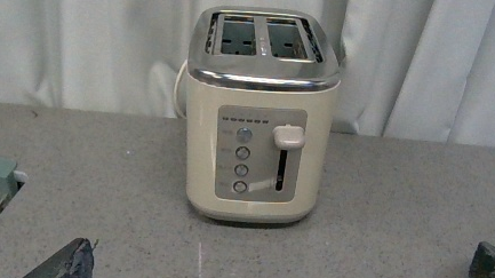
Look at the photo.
remaining stroke from fingertips to the cream toaster at (x=262, y=81):
32.2 centimetres
